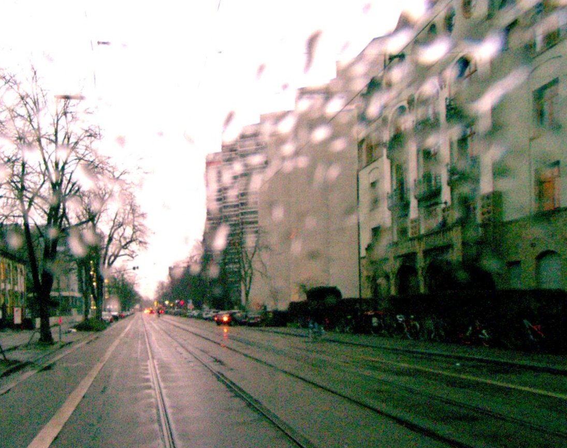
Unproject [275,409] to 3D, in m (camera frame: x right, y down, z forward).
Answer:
(-0.16, 2.97, 7.38)

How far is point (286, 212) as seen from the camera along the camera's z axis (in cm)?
6834

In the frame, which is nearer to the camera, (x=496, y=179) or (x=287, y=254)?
(x=496, y=179)

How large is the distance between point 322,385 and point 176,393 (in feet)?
10.4

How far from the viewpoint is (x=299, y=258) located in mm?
53977

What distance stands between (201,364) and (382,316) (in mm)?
14318

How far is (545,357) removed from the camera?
14.7m

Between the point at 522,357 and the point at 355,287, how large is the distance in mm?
30995

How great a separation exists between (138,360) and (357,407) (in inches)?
348

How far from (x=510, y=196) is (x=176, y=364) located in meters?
19.2

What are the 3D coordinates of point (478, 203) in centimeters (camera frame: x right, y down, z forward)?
(936, -72, 2773)

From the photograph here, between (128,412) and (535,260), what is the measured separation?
70.8 feet

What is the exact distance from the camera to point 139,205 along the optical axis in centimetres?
5067

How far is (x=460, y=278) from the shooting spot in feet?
68.3

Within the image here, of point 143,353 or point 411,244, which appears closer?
point 143,353

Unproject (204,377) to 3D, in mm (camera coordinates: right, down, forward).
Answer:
(-1909, 3604, 10713)

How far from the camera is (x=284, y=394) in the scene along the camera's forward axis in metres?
8.80

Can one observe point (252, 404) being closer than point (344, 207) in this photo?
Yes

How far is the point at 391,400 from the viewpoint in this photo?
8.41 metres

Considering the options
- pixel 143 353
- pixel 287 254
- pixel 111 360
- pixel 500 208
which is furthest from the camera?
pixel 287 254

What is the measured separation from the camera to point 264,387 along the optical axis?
371 inches

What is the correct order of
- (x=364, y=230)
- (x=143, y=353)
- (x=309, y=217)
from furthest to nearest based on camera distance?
(x=309, y=217), (x=364, y=230), (x=143, y=353)

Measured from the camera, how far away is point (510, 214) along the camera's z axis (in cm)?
2578
